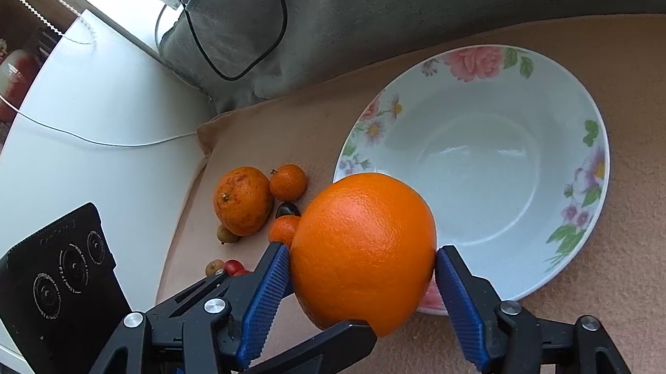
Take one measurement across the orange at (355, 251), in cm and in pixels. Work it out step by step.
Real size ≈ 5.7 cm
Opposite edges: (292, 243), (434, 262)
Size in pixels = sqrt((434 - 292)^2 + (262 - 243)^2) = 143 px
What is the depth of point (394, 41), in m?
0.233
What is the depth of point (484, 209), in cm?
16.3
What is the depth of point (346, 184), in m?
0.121
